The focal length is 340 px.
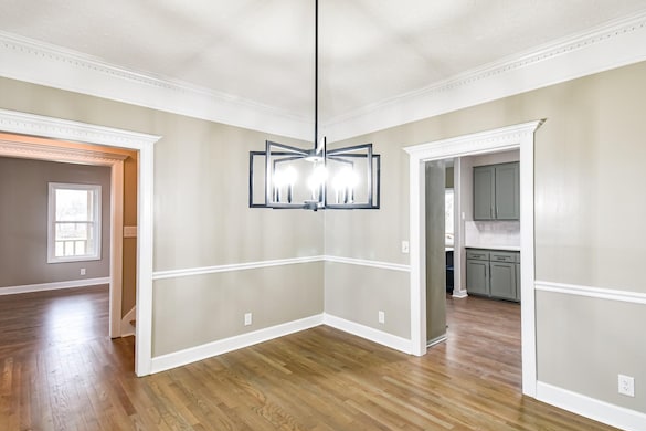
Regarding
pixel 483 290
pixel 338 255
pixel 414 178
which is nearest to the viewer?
pixel 414 178

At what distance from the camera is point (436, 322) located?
4062mm

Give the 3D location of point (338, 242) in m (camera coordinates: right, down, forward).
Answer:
(0.20, 0.36, 4.54)

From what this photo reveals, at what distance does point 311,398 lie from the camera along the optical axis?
2.79 meters

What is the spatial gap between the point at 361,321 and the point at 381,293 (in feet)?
1.65

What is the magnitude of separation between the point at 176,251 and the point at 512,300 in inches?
214

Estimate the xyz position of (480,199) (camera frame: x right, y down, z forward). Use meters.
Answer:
(3.01, -0.30, 6.53)

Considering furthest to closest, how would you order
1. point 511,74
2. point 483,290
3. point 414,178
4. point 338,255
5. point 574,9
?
point 483,290
point 338,255
point 414,178
point 511,74
point 574,9

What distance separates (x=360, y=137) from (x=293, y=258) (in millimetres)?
1751

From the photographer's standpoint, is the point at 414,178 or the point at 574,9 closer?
the point at 574,9

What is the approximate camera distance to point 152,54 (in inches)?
109

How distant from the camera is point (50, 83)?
2.67m

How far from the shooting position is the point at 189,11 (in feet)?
7.19

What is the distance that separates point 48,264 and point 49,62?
5783 millimetres

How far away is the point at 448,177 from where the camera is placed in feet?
23.9

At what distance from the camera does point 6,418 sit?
242 cm

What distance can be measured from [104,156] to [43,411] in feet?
9.14

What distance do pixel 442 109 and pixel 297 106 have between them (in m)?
1.65

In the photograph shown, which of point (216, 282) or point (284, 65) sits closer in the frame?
point (284, 65)

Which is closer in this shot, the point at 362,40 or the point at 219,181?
the point at 362,40

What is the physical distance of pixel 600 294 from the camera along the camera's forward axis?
97.6 inches

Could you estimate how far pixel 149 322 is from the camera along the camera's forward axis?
125 inches

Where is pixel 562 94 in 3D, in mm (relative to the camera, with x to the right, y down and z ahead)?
(1849, -932, 2658)
